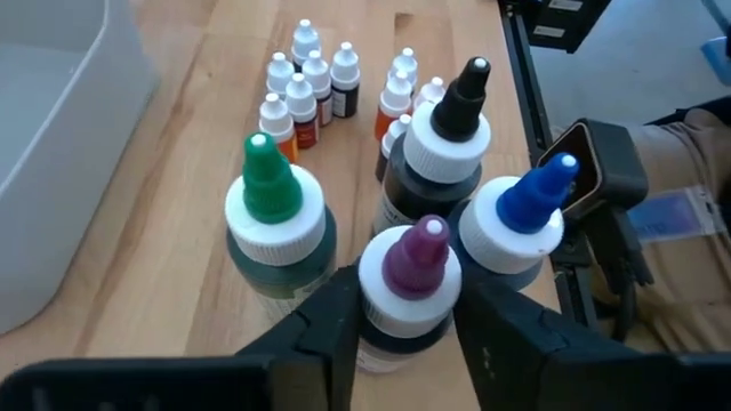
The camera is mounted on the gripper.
Question: How far is the spot at pixel <430, 330> away from the purple-tipped bottle @ <410, 287>, in inches?
Answer: 0.7

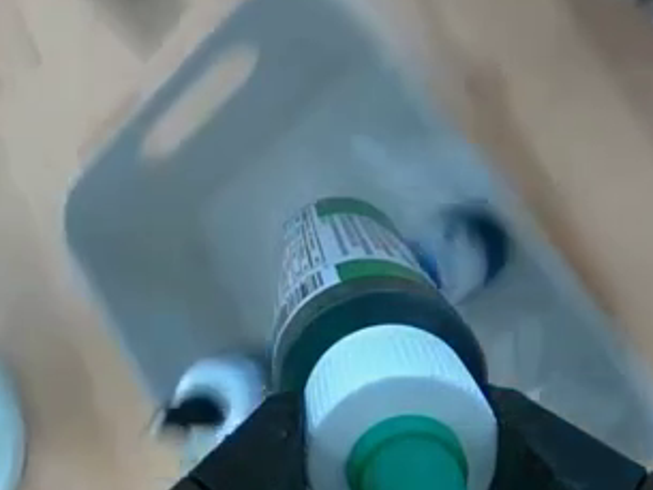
Question: How far is the green bottle @ <369, 358> away from the grey tray @ <253, 110>, in inches?
Answer: 8.6

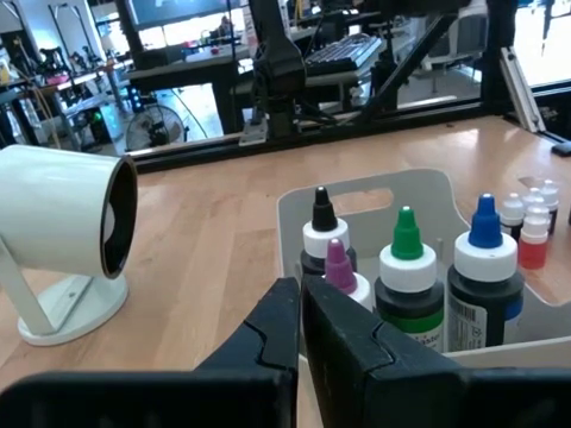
Question: How far is the tray @ <543, 321> away from the white spotlight lamp @ <19, 214>, in inches?
Answer: 13.4

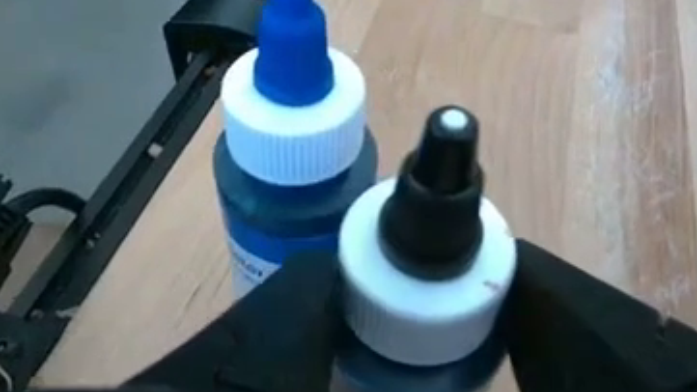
Question: How far is the white cap @ <421, 311> away from the spot at pixel <560, 126>, in inches?
Answer: 7.1

